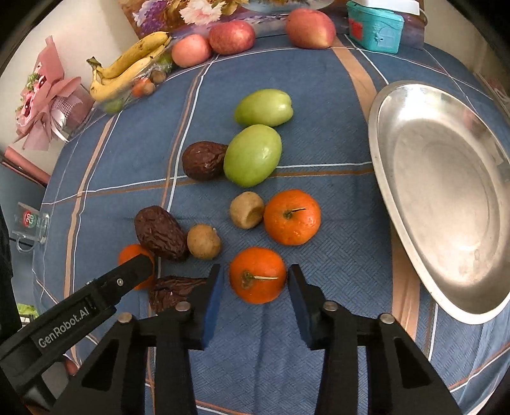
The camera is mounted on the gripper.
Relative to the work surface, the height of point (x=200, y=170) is 0.7 inches.
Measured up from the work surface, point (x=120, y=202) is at 0.0 inches.
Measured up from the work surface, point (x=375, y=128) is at 1.2 inches.
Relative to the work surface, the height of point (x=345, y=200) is 0.0 inches.
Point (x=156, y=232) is 1.0 inches above the work surface.
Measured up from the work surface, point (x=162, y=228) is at 0.9 inches.
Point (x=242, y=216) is 0.6 inches above the work surface.
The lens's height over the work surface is 5.4 inches.
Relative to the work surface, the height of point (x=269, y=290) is 0.9 inches.
